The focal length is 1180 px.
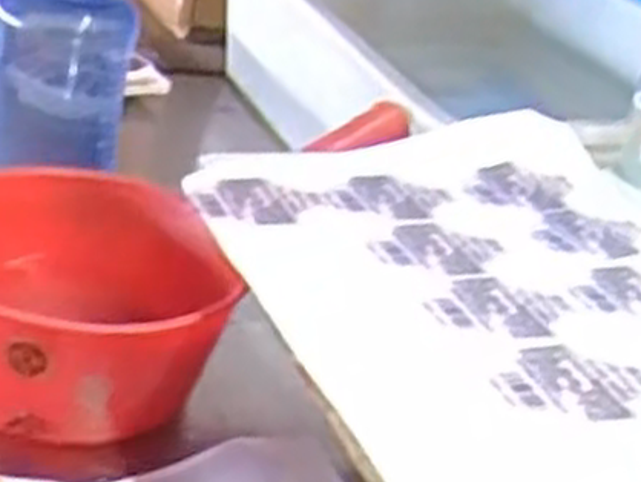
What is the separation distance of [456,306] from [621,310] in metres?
0.084

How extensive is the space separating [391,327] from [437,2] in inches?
32.04

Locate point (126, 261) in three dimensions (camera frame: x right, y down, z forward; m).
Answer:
(-0.107, 0.011, 0.648)

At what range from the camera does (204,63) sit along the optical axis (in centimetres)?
127.8

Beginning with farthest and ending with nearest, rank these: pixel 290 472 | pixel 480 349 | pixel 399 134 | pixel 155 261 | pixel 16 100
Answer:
pixel 16 100 > pixel 399 134 > pixel 155 261 > pixel 290 472 > pixel 480 349

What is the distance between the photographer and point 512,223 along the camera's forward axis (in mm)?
644

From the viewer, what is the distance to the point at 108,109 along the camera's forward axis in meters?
0.835

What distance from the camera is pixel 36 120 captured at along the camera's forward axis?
85.4cm

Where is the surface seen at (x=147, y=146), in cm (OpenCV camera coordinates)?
(-16.1, -8.8, 109.6)

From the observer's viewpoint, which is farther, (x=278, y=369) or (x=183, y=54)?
(x=183, y=54)

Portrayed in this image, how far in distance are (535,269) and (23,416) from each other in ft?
0.854

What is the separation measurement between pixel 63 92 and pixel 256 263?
1.055 feet

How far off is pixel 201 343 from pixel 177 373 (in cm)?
2.2

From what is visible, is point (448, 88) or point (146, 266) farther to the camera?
point (448, 88)

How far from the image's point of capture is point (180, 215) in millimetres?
675

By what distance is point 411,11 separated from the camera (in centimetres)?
126.5

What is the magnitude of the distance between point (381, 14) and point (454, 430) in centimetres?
84.8

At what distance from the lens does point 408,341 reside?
0.514 metres

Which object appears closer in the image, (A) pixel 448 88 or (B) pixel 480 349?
(B) pixel 480 349

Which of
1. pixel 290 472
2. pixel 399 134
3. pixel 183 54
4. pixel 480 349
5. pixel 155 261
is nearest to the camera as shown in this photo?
pixel 480 349

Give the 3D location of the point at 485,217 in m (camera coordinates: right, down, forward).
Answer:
(0.091, -0.013, 0.657)

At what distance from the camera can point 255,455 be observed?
58.2cm

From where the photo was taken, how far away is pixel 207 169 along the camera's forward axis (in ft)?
2.119
